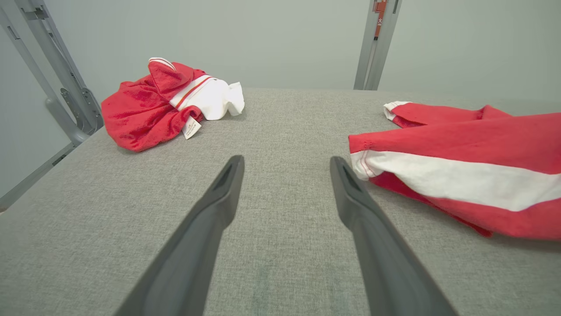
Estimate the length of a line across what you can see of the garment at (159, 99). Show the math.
Actual size ≈ 17.5 cm
Endpoints: (104, 120), (216, 78)
Size in pixels = √((216 − 104)² + (120 − 78)²) = 120 px
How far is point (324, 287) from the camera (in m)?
0.15
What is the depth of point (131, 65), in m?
0.72
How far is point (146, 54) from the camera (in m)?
0.69
